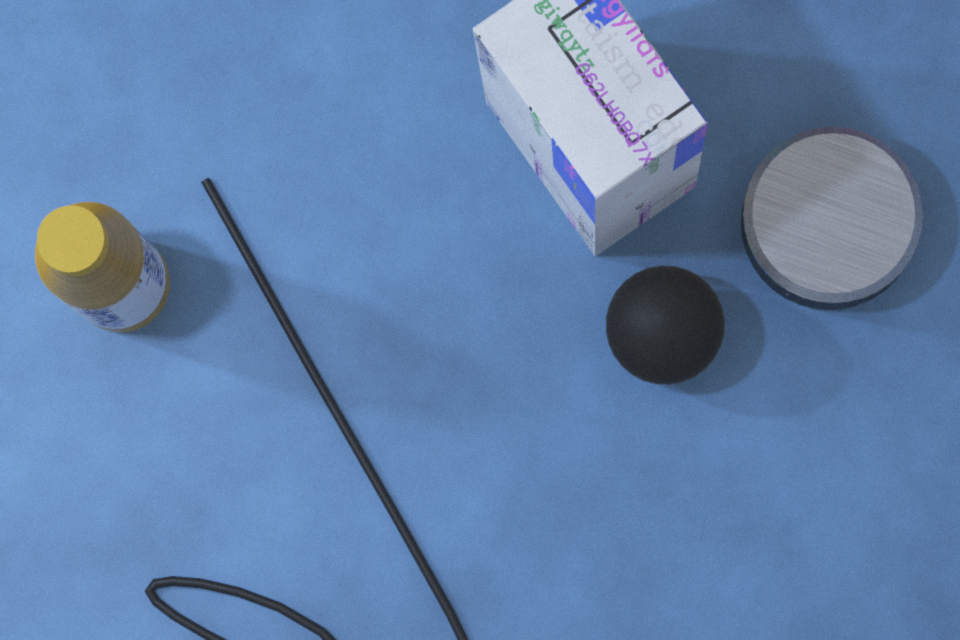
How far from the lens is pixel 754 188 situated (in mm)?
1416

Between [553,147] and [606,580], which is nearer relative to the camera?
[553,147]

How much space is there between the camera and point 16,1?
1478 millimetres

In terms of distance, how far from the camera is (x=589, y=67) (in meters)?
1.295

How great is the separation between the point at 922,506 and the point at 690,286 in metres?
0.158

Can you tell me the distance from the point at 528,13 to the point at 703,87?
184mm

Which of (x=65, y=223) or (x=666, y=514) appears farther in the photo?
(x=666, y=514)

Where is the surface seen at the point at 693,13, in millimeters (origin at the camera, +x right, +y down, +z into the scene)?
(105, -151, 1463)

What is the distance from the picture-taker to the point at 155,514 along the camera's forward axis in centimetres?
144.2

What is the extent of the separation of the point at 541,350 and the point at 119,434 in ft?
0.687

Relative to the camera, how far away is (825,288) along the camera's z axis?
55.43 inches

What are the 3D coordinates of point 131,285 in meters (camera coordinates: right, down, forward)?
(-0.160, -0.016, 1.364)

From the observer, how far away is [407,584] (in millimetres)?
1433

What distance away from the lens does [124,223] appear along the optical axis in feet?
4.447

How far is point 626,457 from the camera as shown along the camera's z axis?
1.437 meters

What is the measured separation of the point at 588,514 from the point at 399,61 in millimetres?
242

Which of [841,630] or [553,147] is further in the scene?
[841,630]
